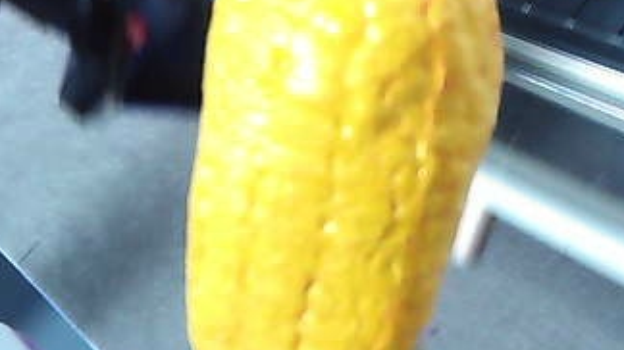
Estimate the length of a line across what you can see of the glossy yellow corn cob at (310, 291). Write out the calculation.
True size ≈ 3.2 cm
Edges: (189, 277), (432, 305)
Apparent size = √((432 - 189)² + (305 - 277)²) = 245 px
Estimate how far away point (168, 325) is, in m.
0.522
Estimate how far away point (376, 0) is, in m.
0.098
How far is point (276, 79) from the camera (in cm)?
10.0
